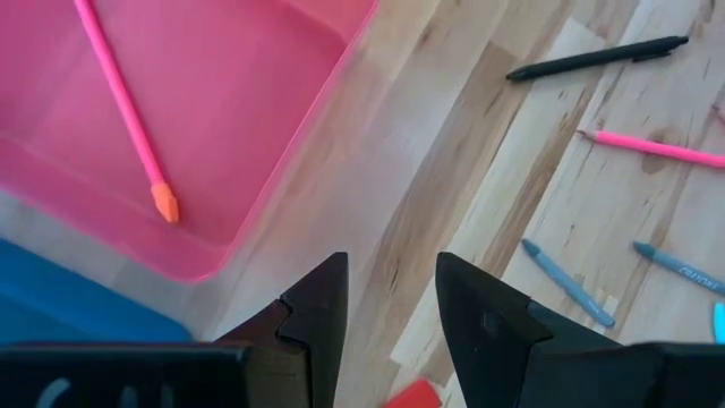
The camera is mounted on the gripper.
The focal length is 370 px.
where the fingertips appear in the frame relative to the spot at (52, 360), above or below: above
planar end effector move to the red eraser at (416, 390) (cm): right 2.3, then down 14.2
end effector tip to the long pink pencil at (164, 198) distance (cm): 17.8
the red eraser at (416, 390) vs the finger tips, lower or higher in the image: lower
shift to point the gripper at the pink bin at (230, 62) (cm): left 10.0, then up 6.3
